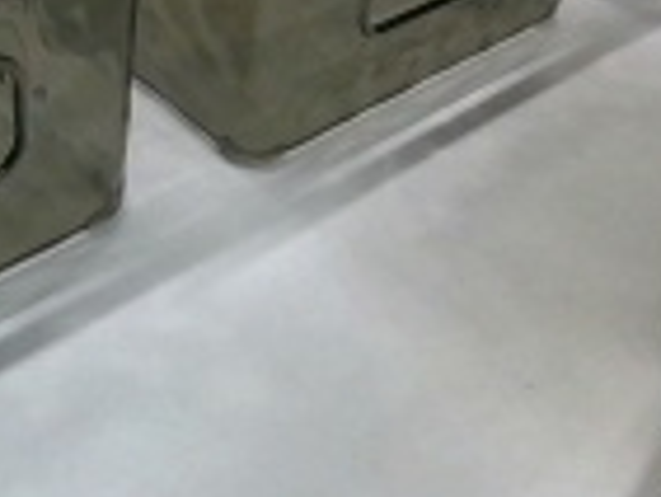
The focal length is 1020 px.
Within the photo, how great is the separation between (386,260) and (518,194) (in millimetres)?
50

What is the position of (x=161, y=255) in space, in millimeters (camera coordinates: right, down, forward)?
(-42, 2, 246)

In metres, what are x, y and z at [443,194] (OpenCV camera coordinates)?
(0.030, -0.015, 0.281)

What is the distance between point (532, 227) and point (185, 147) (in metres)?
0.10

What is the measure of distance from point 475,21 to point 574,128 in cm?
4.4

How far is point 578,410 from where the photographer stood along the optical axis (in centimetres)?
23.4

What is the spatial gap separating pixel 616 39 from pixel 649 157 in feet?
0.21

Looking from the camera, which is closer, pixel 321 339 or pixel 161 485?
pixel 161 485

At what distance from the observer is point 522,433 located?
22.7 cm

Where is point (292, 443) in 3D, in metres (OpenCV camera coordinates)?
(-0.008, 0.040, 0.213)

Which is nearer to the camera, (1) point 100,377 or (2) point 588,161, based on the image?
(1) point 100,377

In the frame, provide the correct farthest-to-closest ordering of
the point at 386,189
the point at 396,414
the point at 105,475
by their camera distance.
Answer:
the point at 386,189, the point at 396,414, the point at 105,475

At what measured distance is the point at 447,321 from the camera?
247 mm

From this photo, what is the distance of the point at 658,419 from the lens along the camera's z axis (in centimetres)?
23.7

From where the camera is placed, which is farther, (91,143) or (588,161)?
(588,161)

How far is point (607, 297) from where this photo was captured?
263mm

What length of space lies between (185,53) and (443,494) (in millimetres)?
131

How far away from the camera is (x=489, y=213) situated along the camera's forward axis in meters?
0.28

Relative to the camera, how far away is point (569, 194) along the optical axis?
0.953ft

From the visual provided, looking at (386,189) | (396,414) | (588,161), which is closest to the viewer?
(396,414)

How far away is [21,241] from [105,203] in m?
0.03

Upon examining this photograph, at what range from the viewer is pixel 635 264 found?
273 mm

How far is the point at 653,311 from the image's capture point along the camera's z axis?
0.26m
